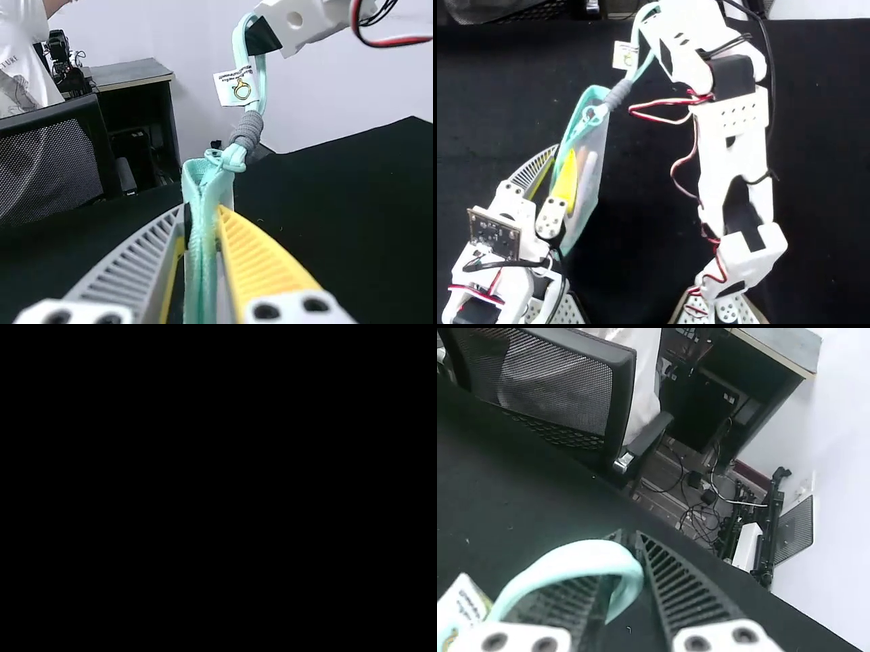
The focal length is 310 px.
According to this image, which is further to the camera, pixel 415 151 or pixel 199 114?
pixel 199 114

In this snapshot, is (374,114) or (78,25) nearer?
(374,114)

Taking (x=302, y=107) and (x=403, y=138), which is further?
(x=302, y=107)

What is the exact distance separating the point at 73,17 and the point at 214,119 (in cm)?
89.5

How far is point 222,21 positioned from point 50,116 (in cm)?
117.1

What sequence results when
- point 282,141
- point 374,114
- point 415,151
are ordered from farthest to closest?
point 282,141 → point 374,114 → point 415,151

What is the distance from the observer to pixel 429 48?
0.77m

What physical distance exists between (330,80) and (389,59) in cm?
22.7

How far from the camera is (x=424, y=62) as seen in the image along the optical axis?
79.1 centimetres

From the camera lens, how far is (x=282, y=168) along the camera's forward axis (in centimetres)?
65.1

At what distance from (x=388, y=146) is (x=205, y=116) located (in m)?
1.23

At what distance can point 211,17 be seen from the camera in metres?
1.56

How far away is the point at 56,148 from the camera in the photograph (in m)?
0.60

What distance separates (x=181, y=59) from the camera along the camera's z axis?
1.70m

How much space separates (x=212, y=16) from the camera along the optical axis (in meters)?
1.55

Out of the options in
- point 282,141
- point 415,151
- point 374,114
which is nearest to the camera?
point 415,151

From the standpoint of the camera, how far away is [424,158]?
2.105 feet

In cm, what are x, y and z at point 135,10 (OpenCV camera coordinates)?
(-38.6, -76.5, 160.6)

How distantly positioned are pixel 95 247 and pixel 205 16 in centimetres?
141.1

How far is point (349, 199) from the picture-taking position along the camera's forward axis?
53.2cm

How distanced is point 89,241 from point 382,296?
0.41 meters

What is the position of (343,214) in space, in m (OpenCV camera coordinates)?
(0.214, 0.091, 0.495)

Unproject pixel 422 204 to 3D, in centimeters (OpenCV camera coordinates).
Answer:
(34.9, 7.5, 50.4)
